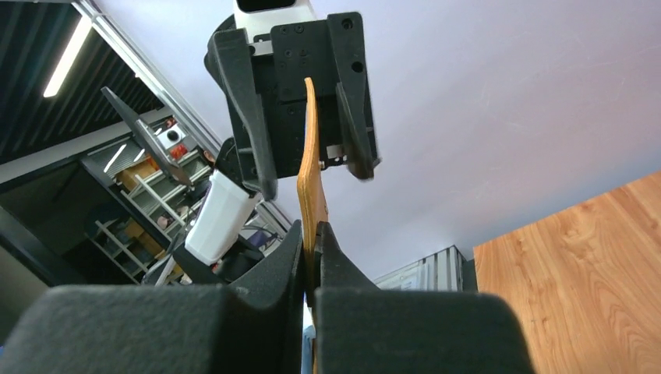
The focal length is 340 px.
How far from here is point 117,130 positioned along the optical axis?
442.1 centimetres

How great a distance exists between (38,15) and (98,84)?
1.180m

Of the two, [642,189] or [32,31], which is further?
[32,31]

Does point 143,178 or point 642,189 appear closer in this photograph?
point 642,189

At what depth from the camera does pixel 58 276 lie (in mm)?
3437

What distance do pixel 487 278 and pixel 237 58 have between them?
1.845ft

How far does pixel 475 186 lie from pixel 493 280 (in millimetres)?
180

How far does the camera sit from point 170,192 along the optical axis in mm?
4349

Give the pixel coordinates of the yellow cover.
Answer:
(309, 171)

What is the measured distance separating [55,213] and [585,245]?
4863 mm

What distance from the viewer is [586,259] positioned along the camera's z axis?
482 mm

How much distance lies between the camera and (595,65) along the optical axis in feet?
1.679

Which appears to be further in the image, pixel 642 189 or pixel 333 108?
pixel 642 189

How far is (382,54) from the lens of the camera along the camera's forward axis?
59.6cm

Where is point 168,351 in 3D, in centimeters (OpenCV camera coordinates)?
(-1.4, 1.5, 3.0)

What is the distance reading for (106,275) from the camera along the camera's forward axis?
389.0cm

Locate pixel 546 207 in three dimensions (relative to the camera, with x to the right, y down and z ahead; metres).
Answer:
(0.412, 0.042, 0.625)

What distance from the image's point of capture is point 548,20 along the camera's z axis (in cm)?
50.5
